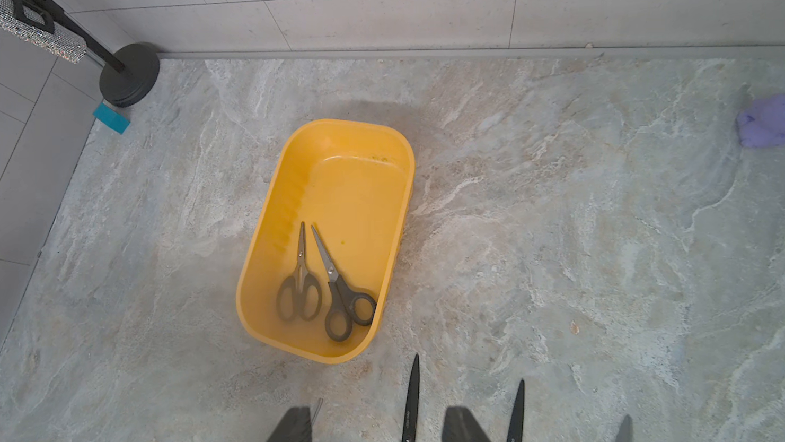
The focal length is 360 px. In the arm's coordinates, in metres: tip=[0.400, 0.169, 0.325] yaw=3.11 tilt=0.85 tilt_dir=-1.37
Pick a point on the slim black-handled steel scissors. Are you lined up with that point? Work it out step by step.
Slim black-handled steel scissors: pixel (301, 280)
Spot straight below the gripper: (452, 376)
Offset right in the image ≈ -0.183 m
Offset up in the image ≈ 0.102 m
Image right, in the arm's axes = (cos(yaw), sin(yaw)) = (cos(3.11), sin(3.11)) = (-1.000, 0.032)
Image up, in the arm's axes = (-sin(yaw), cos(yaw)) = (-0.032, -1.000)
Move = offset right × image right + offset up × image up = -0.183 × (-1.000, 0.032) + 0.102 × (-0.032, -1.000) = (0.180, -0.108) m
New position = tip + move = (0.400, 0.169) + (0.180, -0.108) = (0.580, 0.061) m
Distance to move = √(0.180² + (-0.108)²) = 0.210 m
Lined up (within 0.02 m)? 0.210 ≥ 0.02, so no
